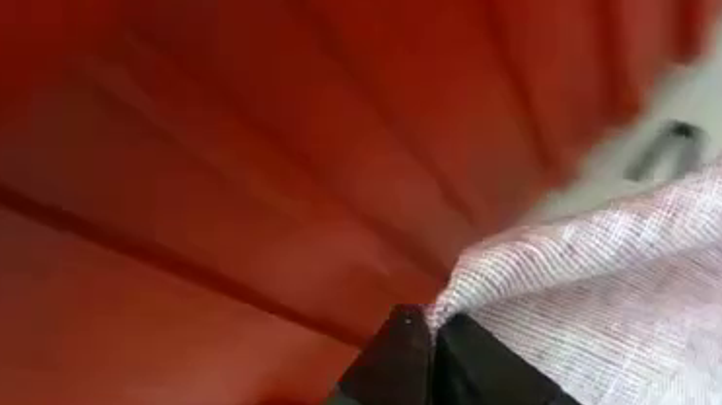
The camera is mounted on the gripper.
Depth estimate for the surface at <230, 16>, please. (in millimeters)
Approx. 90 mm

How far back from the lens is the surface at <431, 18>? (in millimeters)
Approx. 121 mm

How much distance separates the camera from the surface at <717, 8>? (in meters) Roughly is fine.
Approx. 0.22 m

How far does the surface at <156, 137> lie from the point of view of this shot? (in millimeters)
Approx. 95 mm

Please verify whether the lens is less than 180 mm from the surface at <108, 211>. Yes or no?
Yes

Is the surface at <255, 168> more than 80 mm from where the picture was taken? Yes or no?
Yes

